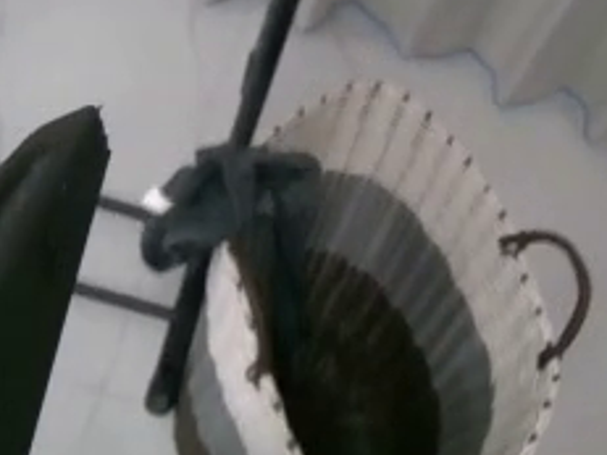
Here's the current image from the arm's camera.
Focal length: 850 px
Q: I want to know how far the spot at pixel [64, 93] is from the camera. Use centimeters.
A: Maybe 135.7 centimeters.
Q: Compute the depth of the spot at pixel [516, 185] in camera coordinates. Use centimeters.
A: Looks like 145.4 centimeters.
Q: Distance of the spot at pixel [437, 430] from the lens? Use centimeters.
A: I'd say 107.0 centimeters.
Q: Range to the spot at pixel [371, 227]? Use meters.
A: Roughly 1.109 meters.
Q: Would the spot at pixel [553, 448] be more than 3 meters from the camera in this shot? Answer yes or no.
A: no
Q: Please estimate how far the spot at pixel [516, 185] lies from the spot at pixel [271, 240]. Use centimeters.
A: They're about 74.9 centimeters apart.
